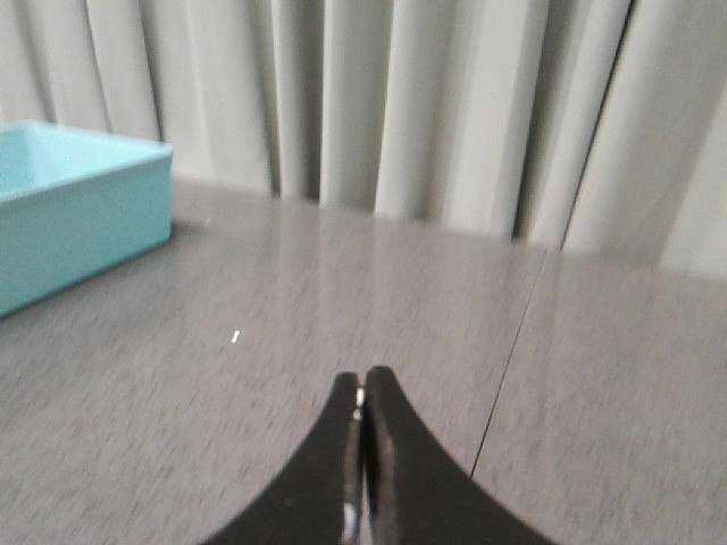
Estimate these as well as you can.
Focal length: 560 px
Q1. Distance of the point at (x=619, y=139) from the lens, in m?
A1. 0.620 m.

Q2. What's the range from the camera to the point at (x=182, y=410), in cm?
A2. 38.3 cm.

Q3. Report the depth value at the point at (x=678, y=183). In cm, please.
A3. 64.3 cm.

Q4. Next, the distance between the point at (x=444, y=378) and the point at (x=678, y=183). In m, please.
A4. 0.408 m.

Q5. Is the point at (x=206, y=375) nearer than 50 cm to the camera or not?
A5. Yes.

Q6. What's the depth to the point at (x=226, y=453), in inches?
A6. 13.7 in.

